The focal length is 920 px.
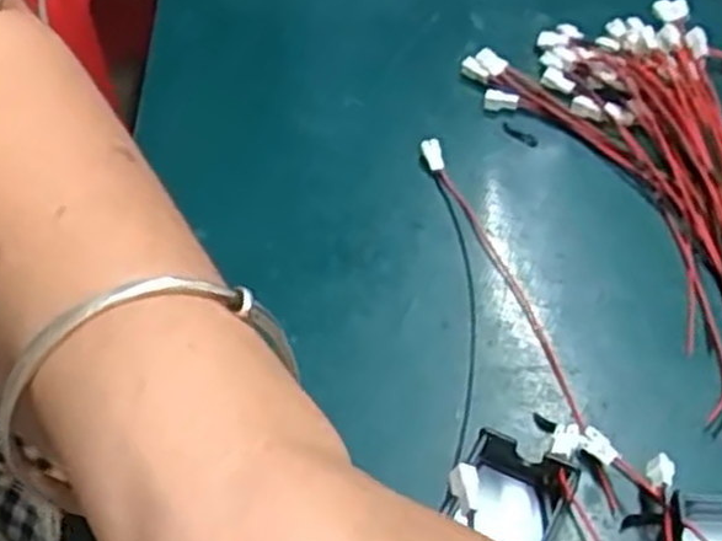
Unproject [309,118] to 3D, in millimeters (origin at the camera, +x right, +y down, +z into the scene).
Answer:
(-21, -61, 374)

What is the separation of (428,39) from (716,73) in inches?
4.72

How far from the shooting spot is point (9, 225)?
0.696 feet

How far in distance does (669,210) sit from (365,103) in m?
0.126

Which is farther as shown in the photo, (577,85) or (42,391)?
(577,85)

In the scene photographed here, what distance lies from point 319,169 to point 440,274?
69 mm

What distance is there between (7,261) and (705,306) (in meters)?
0.214

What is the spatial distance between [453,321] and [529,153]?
92 mm

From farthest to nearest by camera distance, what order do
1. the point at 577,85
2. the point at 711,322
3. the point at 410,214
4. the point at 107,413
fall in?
the point at 577,85 > the point at 410,214 > the point at 711,322 > the point at 107,413

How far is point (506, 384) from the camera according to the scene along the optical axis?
28.4 centimetres

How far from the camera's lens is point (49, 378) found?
18.6cm

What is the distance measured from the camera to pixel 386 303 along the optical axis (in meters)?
0.309

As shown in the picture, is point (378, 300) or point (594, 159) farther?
point (594, 159)

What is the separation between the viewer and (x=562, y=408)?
0.275 meters

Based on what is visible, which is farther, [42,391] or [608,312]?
[608,312]

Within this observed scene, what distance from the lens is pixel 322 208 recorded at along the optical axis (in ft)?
1.108

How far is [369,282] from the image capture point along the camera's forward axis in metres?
0.314

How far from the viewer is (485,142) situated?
0.363 metres

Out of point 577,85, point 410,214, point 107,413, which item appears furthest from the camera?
point 577,85

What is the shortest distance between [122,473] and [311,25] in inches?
12.21

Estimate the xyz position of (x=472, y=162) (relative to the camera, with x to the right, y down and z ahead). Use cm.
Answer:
(4.2, -4.1, 35.4)

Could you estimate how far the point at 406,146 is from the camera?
361 millimetres

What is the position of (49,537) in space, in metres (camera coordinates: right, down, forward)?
(-0.114, 0.098, 0.333)
